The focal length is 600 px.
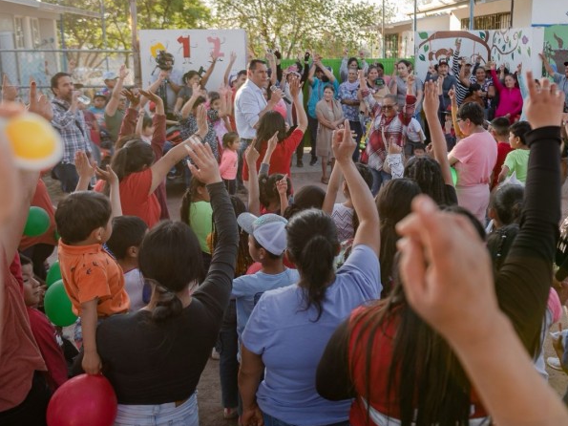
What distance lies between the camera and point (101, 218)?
2.64 m

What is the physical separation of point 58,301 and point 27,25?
65.2 ft

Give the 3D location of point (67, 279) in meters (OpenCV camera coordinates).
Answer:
(-0.90, 0.28, 2.58)

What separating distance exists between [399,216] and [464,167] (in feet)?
6.85

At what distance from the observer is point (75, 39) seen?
34.3 meters

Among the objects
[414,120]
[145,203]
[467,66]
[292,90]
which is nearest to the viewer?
[145,203]

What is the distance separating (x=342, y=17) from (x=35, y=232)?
1087 inches

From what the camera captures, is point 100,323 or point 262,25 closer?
point 100,323

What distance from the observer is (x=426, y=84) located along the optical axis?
145 inches

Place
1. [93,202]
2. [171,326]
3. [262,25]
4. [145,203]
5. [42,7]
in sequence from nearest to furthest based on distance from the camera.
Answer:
[171,326]
[93,202]
[145,203]
[42,7]
[262,25]

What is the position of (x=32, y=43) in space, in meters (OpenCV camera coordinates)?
(-8.66, -5.87, 21.20)

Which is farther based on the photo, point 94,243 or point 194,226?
point 194,226

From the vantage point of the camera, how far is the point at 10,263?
2.33 m

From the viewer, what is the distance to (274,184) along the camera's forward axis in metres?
4.20

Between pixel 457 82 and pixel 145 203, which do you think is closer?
pixel 145 203

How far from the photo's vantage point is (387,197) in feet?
9.64

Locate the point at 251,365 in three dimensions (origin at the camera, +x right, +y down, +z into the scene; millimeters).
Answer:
(-129, 614, 2456)

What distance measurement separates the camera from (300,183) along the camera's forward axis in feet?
34.1

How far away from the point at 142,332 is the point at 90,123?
7.87 meters

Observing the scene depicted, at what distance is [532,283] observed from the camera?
59.4 inches

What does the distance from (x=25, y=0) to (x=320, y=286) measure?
18037mm

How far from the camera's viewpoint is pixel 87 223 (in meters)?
2.61

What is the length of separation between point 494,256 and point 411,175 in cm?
138
